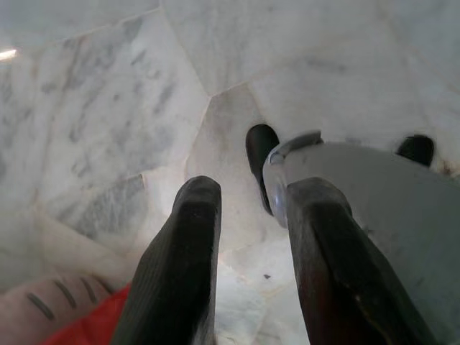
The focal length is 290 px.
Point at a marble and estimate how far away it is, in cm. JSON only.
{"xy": [348, 90], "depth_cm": 60.7}
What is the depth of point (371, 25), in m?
0.59
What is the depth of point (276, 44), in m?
0.60
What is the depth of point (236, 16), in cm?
60.0
